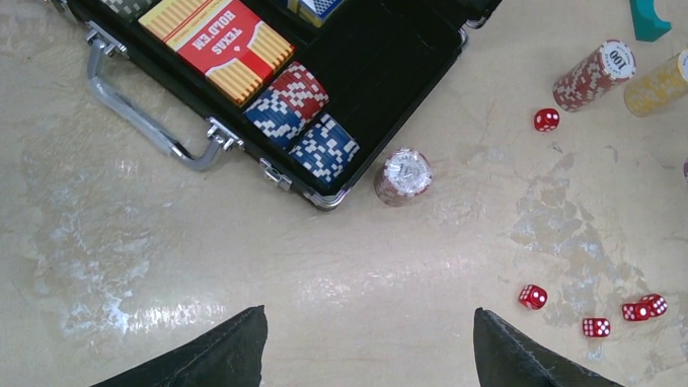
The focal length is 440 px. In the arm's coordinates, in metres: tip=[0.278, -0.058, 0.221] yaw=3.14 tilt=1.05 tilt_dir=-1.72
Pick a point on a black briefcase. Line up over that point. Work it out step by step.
Black briefcase: at (393, 58)
Where the gripper would land: (314, 323)
Gap right in the image: about 0.058 m
Gap up in the image: about 0.230 m
Image right, in the arm's axes = (cos(yaw), sin(yaw)) = (cos(3.14), sin(3.14)) = (-1.000, 0.002)
Image up, in the arm's axes = (-sin(yaw), cos(yaw)) = (-0.002, -1.000)
Move = gap right * image right + gap up * image up = 0.058 * (-1.000, 0.002) + 0.230 * (-0.002, -1.000) = (-0.058, -0.230) m
New position = tip + move = (0.278, -0.058) + (-0.058, -0.230) = (0.220, -0.288) m
Length of the move = sqrt((-0.058)^2 + (-0.230)^2) = 0.237 m
Lined up before moving (within 0.02 m)? 0.237 >= 0.02, so no
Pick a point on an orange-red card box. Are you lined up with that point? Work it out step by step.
Orange-red card box: at (225, 37)
Where the gripper would land: (314, 323)
Gap right in the image: about -0.079 m
Gap up in the image: about 0.211 m
Image right, in the arm's axes = (cos(yaw), sin(yaw)) = (cos(3.14), sin(3.14)) = (-1.000, 0.002)
Image up, in the arm's axes = (-sin(yaw), cos(yaw)) = (-0.002, -1.000)
Move = gap right * image right + gap up * image up = -0.079 * (-1.000, 0.002) + 0.211 * (-0.002, -1.000) = (0.079, -0.211) m
New position = tip + move = (0.278, -0.058) + (0.079, -0.211) = (0.357, -0.269) m
Length of the move = sqrt(0.079^2 + (-0.211)^2) = 0.225 m
Lined up (within 0.02 m)? 0.225 >= 0.02, so no
